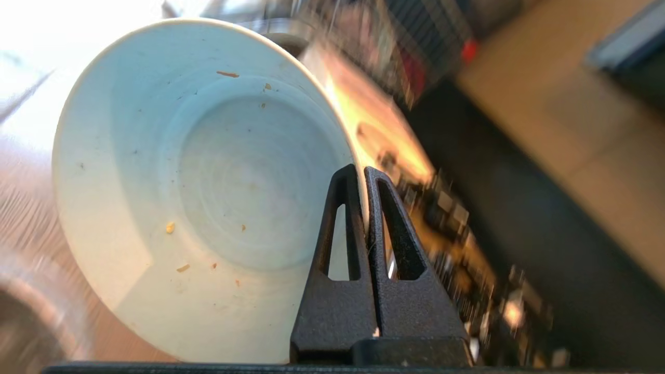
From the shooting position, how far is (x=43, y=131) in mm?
552

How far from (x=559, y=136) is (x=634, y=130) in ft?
0.40

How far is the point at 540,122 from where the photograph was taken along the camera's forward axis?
757 millimetres

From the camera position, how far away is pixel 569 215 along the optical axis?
0.68 metres

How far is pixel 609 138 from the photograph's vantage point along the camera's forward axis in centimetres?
64.7

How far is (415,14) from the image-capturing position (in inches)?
33.01

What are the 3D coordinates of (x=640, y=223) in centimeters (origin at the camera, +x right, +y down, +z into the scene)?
(54.6, 5.8, 58.8)

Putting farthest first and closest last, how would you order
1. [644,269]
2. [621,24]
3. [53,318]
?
[621,24] > [644,269] > [53,318]

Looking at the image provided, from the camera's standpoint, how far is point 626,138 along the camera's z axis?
0.63 m

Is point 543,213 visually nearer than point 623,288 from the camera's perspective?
No

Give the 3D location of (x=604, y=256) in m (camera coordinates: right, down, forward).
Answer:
(0.505, 0.122, 0.615)

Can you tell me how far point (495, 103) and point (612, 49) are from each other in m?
0.26

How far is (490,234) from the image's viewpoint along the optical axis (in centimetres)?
79.4

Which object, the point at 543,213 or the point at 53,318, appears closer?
the point at 53,318

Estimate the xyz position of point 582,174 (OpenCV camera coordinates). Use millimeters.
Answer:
(497, -31, 661)

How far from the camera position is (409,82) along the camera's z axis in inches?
36.85

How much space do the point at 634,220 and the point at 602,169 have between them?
106 mm

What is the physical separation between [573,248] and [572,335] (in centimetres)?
16.3

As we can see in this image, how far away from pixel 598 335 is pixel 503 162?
0.40 metres

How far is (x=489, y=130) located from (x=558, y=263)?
368 millimetres

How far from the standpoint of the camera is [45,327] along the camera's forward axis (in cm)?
23.4

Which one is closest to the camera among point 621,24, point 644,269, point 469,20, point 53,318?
point 53,318

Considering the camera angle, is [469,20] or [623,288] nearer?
[623,288]
